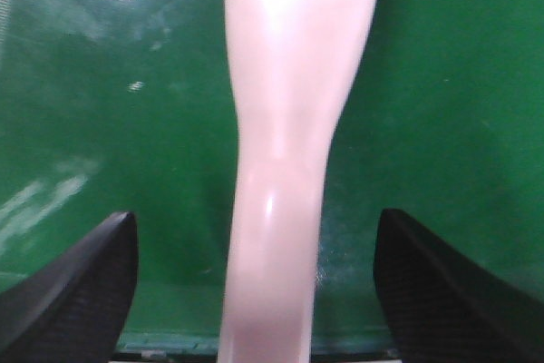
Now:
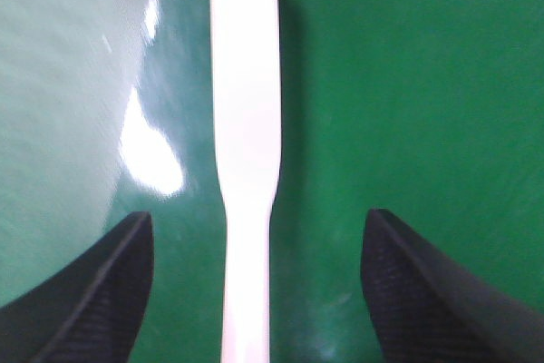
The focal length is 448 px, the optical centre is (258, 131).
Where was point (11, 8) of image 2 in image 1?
out of view
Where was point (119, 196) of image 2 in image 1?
[26, 37]
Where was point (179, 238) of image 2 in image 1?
[140, 117]
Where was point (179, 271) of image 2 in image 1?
[141, 168]
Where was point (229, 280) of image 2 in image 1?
[240, 237]
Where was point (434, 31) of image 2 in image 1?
out of view
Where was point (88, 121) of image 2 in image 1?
out of view
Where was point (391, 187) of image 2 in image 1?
[506, 59]
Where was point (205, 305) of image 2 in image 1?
[183, 217]
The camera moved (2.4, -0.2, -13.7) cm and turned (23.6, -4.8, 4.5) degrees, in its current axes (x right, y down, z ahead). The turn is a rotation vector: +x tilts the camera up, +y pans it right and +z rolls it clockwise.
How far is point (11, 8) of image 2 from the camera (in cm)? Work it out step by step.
Match in image 1: out of view, so can't triangulate
Estimated depth ~ 32.9 cm
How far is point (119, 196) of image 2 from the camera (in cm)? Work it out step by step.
Match in image 1: (26, 37)
Lens distortion: small
Without the rotation = (26, 37) rotated by (-23.6, 4.8, -4.5) degrees = (71, 241)
Parallax in x = 71 - 119 = -48 px
Pixels from centre = 71 - 258 = -187 px
Depth = (focal length * move right - pixels from centre * move ahead) / parallax = (448 * 2.4 - (-187) * (-13.7)) / (-48) = (1075.2 - 2561.9) / (-48) = -1486.7 / (-48) = 31.0 cm
